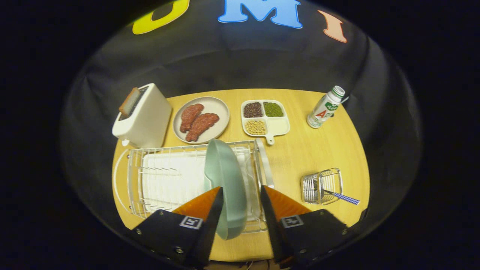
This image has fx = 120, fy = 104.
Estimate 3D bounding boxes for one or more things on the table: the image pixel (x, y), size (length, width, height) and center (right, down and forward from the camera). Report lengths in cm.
- white divided plate: [276, 126], [17.0, 15.9, 2.0], [8.6, -4.6, 39.8] cm

